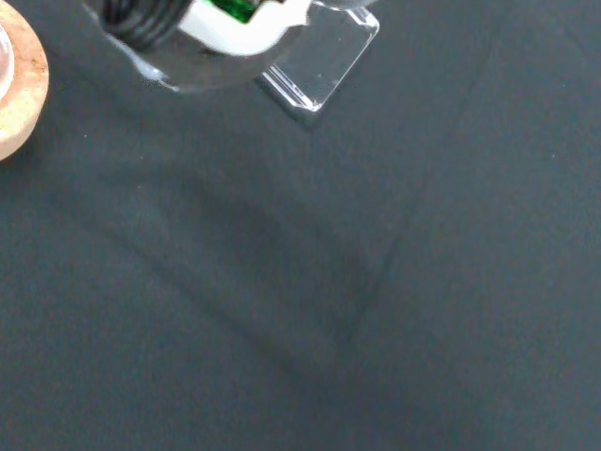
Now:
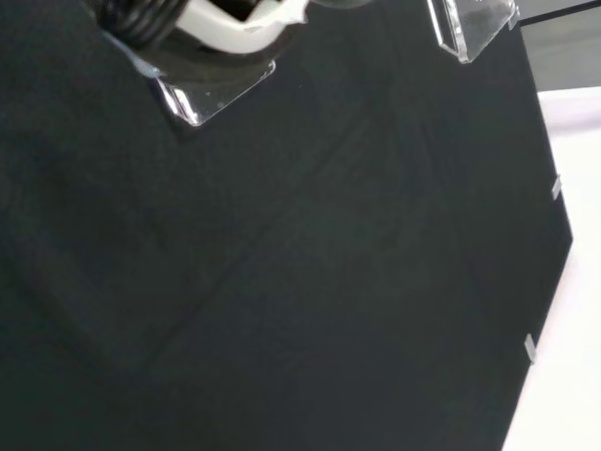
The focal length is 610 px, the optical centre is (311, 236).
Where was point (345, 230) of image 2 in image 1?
[509, 166]
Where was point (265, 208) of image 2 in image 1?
[414, 169]
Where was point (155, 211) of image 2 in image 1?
[303, 203]
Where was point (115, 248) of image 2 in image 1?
[277, 248]
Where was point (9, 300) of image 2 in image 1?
[197, 319]
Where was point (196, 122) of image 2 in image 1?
[316, 107]
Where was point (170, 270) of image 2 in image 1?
[335, 255]
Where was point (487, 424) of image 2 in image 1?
out of view
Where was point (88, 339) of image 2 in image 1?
[278, 339]
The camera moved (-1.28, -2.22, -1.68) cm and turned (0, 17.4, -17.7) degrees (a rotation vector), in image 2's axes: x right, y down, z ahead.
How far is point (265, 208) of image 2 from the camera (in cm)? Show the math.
In image 1: (414, 169)
Lens distortion: small
Without the rotation = (414, 169) rotated by (0, -17.4, 17.7) degrees = (246, 175)
Parallax in y = 175 - 208 = -33 px
Pixels from centre = 175 - 236 = -61 px
Depth = (focal length * move down - pixels from centre * move ahead) / parallax = (610 * (-2.22) - (-61) * (-1.68)) / (-33) = (-1354.2 - 102.48) / (-33) = -1456.68 / (-33) = 44.1 cm
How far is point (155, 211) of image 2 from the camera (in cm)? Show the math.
In image 1: (303, 203)
Lens distortion: small
Without the rotation = (303, 203) rotated by (0, -17.4, 17.7) degrees = (125, 171)
Parallax in y = 171 - 211 = -40 px
Pixels from centre = 171 - 236 = -65 px
Depth = (focal length * move down - pixels from centre * move ahead) / parallax = (610 * (-2.22) - (-65) * (-1.68)) / (-40) = (-1354.2 - 109.2) / (-40) = -1463.4 / (-40) = 36.6 cm
